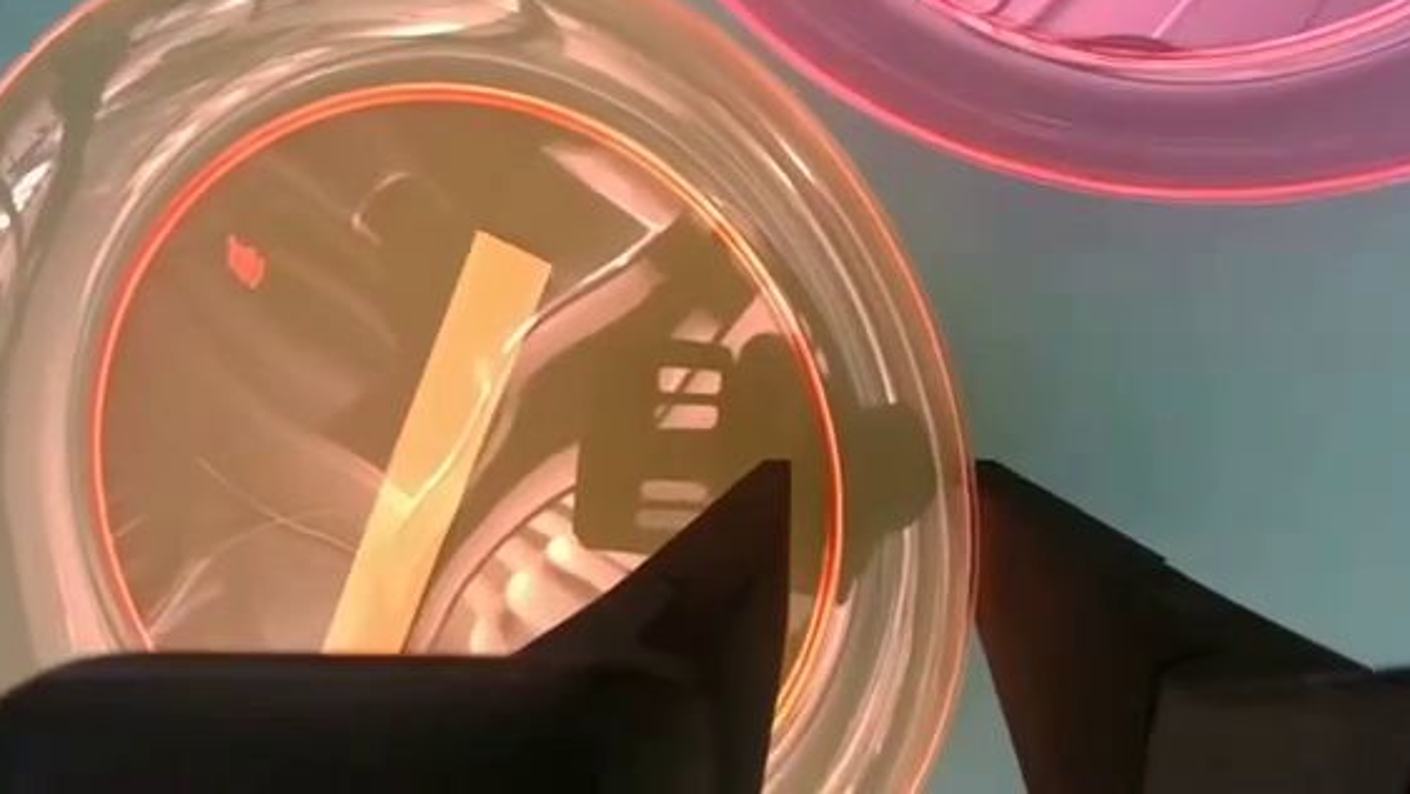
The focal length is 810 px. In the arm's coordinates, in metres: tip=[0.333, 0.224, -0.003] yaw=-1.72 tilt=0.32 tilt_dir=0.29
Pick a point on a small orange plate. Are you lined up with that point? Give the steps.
Small orange plate: pixel (469, 319)
Where the gripper would land: (874, 492)
Error right in the image ≈ -0.058 m
Error up in the image ≈ 0.023 m
Image right, in the arm's axes = (cos(yaw), sin(yaw)) = (cos(-1.72), sin(-1.72)) = (-0.149, -0.989)
Image up, in the arm's axes = (-sin(yaw), cos(yaw)) = (0.989, -0.149)
Move = error right × image right + error up × image up = -0.058 × (-0.149, -0.989) + 0.023 × (0.989, -0.149) = (0.031, 0.054) m
New position = tip + move = (0.333, 0.224) + (0.031, 0.054) = (0.364, 0.278) m
Length of the move = √(0.031² + 0.054²) = 0.062 m
Lined up (within 0.02 m)? 0.062 ≥ 0.02, so no
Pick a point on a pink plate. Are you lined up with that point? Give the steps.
Pink plate: pixel (1168, 18)
Where the gripper would land: (874, 492)
Error right in the image ≈ 0.034 m
Error up in the image ≈ 0.058 m
Image right, in the arm's axes = (cos(yaw), sin(yaw)) = (cos(-1.72), sin(-1.72)) = (-0.149, -0.989)
Image up, in the arm's axes = (-sin(yaw), cos(yaw)) = (0.989, -0.149)
Move = error right × image right + error up × image up = 0.034 × (-0.149, -0.989) + 0.058 × (0.989, -0.149) = (0.052, -0.042) m
New position = tip + move = (0.333, 0.224) + (0.052, -0.042) = (0.385, 0.182) m
Length of the move = √(0.052² + (-0.042)²) = 0.067 m
Lined up (within 0.02 m)? 0.067 ≥ 0.02, so no
